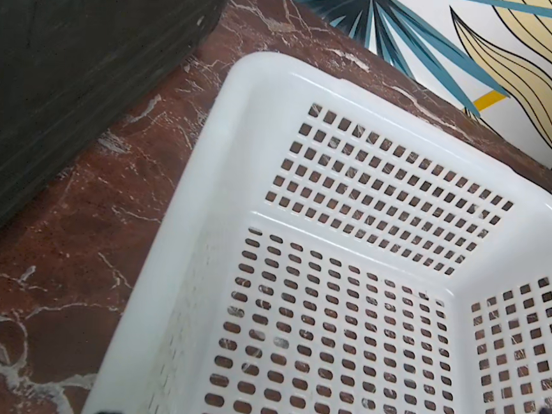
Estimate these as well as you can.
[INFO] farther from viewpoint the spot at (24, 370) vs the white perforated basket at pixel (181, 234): the spot at (24, 370)
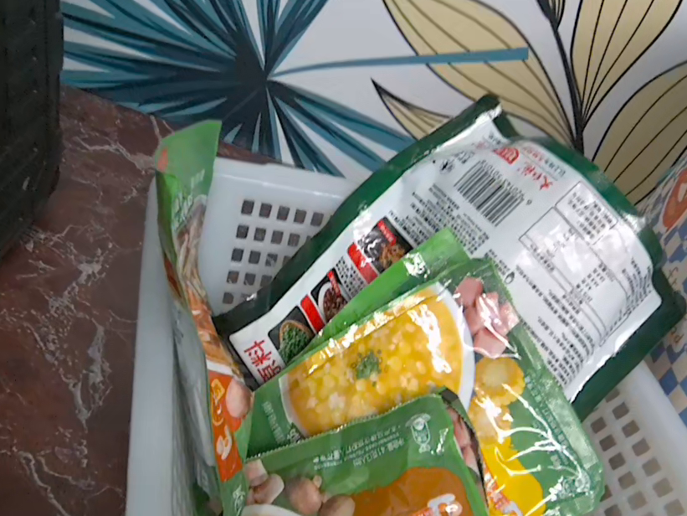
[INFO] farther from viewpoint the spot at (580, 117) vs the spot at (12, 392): the spot at (580, 117)
